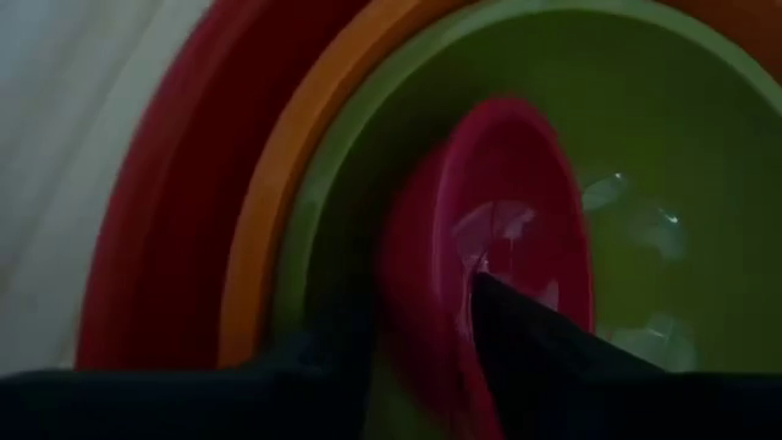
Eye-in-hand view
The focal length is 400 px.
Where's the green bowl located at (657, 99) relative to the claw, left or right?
right

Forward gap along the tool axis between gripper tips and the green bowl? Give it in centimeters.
4.9 centimeters

